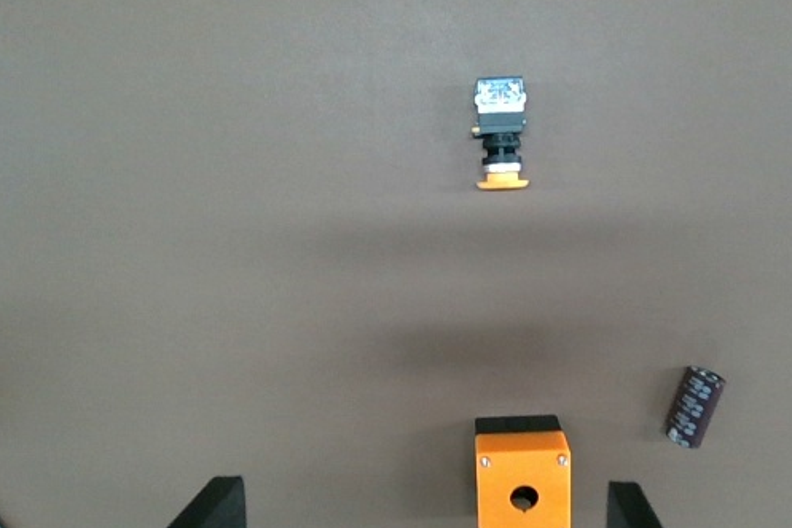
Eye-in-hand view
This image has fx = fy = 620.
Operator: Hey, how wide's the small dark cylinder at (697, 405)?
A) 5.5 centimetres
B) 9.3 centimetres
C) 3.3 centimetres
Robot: C
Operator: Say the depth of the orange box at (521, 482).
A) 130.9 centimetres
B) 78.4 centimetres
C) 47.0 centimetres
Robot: C
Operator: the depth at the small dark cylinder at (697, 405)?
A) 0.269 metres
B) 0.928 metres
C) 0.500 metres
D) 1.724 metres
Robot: C
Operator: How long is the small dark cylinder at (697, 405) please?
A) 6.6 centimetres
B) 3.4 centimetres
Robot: A
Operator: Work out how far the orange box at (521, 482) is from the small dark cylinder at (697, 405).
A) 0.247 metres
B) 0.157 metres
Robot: B
